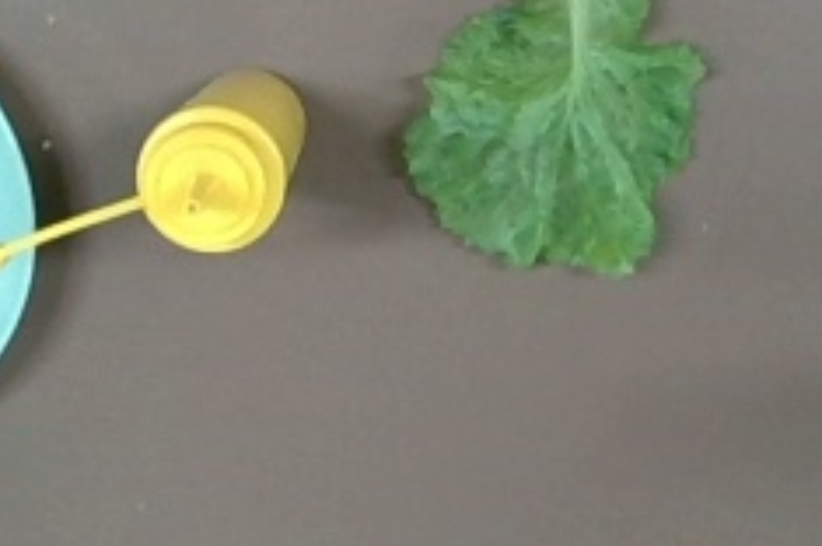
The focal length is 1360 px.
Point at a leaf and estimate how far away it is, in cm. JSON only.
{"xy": [550, 131], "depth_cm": 55.0}
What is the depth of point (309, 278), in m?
0.584
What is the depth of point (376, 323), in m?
0.588
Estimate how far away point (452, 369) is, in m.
0.591
